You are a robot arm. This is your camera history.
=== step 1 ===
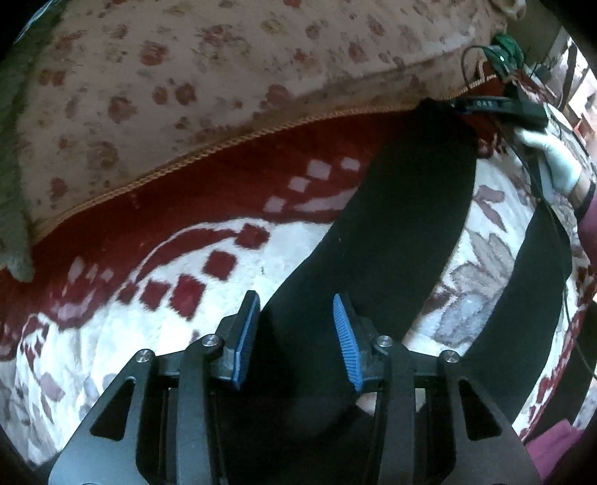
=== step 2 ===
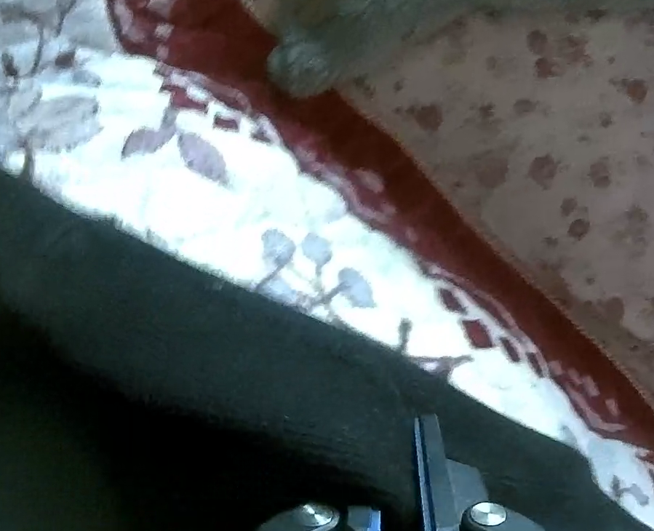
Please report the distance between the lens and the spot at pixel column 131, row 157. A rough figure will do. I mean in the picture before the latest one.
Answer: 18 centimetres
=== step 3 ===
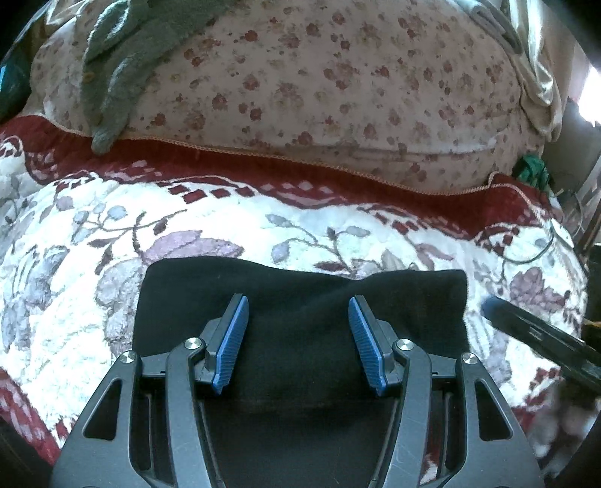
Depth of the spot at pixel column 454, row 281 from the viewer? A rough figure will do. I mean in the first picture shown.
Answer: 15 centimetres
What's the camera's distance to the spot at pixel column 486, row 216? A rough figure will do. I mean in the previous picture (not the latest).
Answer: 40 centimetres
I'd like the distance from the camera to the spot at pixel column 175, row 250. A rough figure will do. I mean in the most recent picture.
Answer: 20 centimetres
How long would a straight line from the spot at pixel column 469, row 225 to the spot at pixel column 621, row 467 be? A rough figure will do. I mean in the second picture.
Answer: 26 centimetres
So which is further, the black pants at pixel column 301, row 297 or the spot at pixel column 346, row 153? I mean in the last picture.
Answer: the spot at pixel column 346, row 153
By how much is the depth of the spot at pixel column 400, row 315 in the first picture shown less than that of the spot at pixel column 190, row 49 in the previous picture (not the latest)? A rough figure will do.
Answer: 23 centimetres
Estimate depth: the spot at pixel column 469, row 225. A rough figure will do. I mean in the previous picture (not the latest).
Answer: 40 centimetres
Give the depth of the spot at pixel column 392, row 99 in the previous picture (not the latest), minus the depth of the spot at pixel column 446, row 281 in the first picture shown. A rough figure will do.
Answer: 25 centimetres
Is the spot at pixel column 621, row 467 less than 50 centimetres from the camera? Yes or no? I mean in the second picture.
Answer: yes
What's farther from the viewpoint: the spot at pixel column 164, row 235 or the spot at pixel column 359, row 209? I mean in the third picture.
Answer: the spot at pixel column 359, row 209
